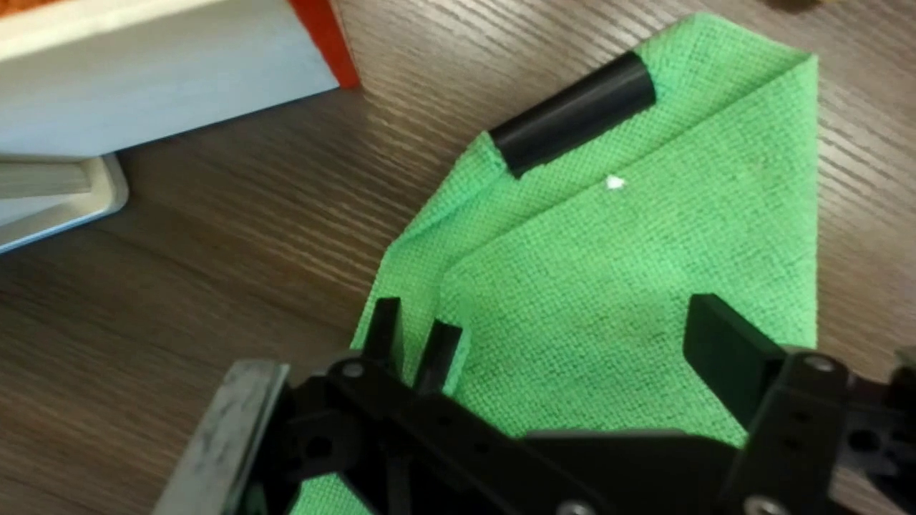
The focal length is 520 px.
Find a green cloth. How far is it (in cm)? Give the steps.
Pixel: (554, 262)
Endpoints: (416, 217), (815, 231)
Size in pixels = sqrt((815 - 416)^2 + (231 - 217)^2) = 399 px
Physical size ≈ 13.2 cm
Depth = focal length * physical size / size in pixels = 520 * 13.2 / 399 = 17.2 cm
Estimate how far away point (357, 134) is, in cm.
18.1
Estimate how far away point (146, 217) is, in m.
0.188
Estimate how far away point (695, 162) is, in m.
0.174
